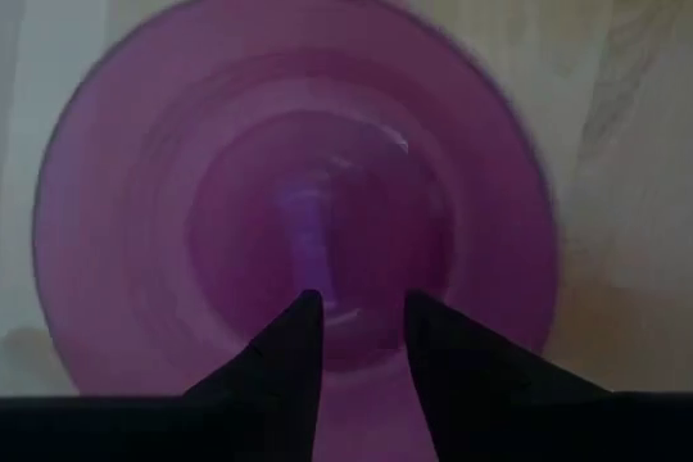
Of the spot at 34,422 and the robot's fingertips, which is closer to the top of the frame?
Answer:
The robot's fingertips
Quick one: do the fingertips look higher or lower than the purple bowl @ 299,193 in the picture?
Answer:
Lower
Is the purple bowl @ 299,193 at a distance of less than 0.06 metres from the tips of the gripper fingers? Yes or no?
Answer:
Yes
